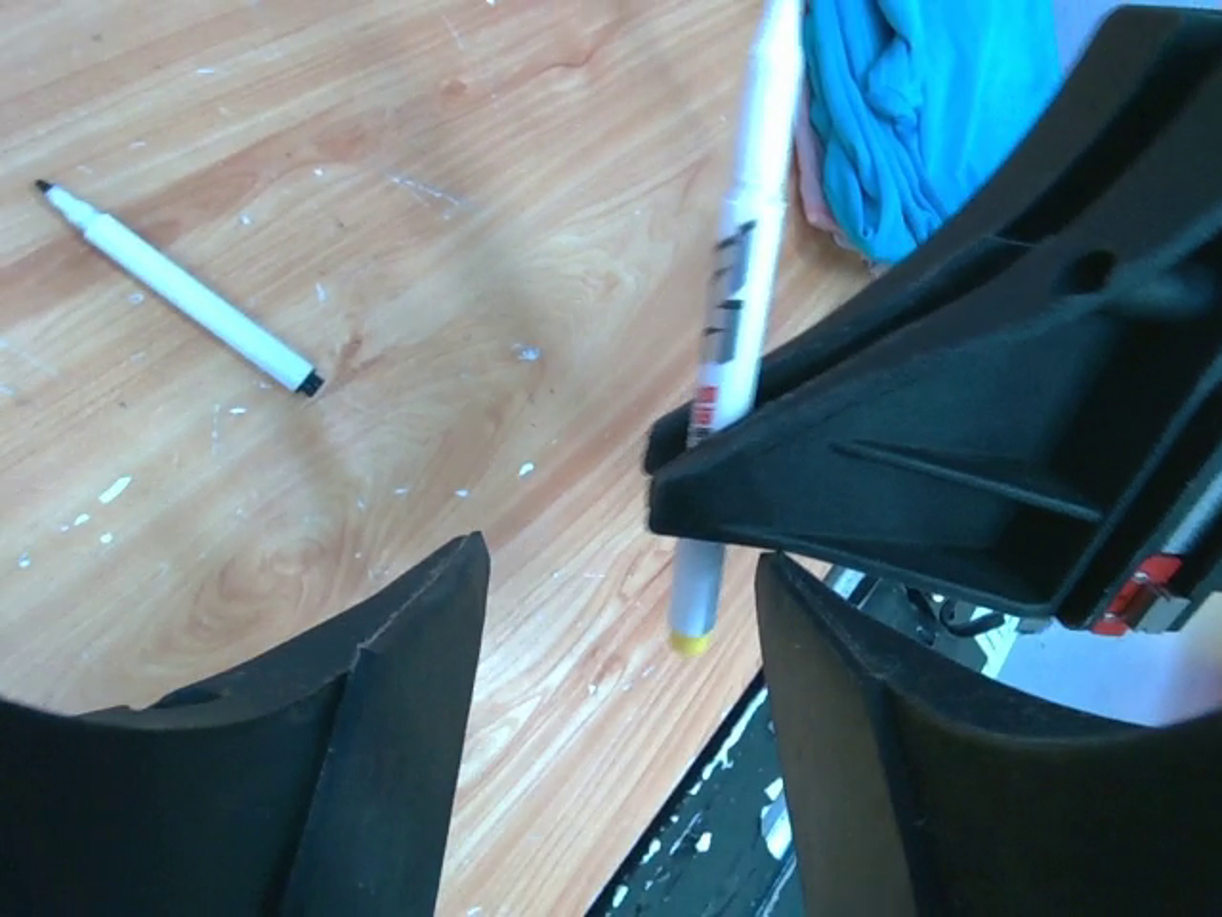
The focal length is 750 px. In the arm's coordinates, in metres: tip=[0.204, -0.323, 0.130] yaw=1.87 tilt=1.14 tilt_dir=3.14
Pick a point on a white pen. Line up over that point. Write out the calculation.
White pen: at (100, 228)
Spot straight below the gripper: (428, 568)
Offset right in the image ~ -0.101 m
Offset up in the image ~ 0.086 m
Image right, in the arm's axes = (cos(yaw), sin(yaw)) = (cos(1.87), sin(1.87)) = (-0.295, 0.956)
Image up, in the arm's axes = (-sin(yaw), cos(yaw)) = (-0.956, -0.295)
Move = offset right * image right + offset up * image up = -0.101 * (-0.295, 0.956) + 0.086 * (-0.956, -0.295) = (-0.052, -0.122) m
New position = tip + move = (0.204, -0.323) + (-0.052, -0.122) = (0.152, -0.445) m
Length of the move = sqrt((-0.052)**2 + (-0.122)**2) = 0.133 m
Lined up before the move (within 0.02 m)? 0.133 >= 0.02, so no
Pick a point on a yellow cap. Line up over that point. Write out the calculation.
Yellow cap: at (690, 648)
Spot straight below the gripper: (428, 568)
Offset right in the image ~ 0.023 m
Offset up in the image ~ -0.018 m
Image right, in the arm's axes = (cos(yaw), sin(yaw)) = (cos(1.87), sin(1.87)) = (-0.295, 0.956)
Image up, in the arm's axes = (-sin(yaw), cos(yaw)) = (-0.956, -0.295)
Move = offset right * image right + offset up * image up = 0.023 * (-0.295, 0.956) + (-0.018) * (-0.956, -0.295) = (0.010, 0.027) m
New position = tip + move = (0.204, -0.323) + (0.010, 0.027) = (0.214, -0.296) m
Length of the move = sqrt(0.010**2 + 0.027**2) = 0.029 m
Lined up before the move (within 0.02 m)? 0.029 >= 0.02, so no
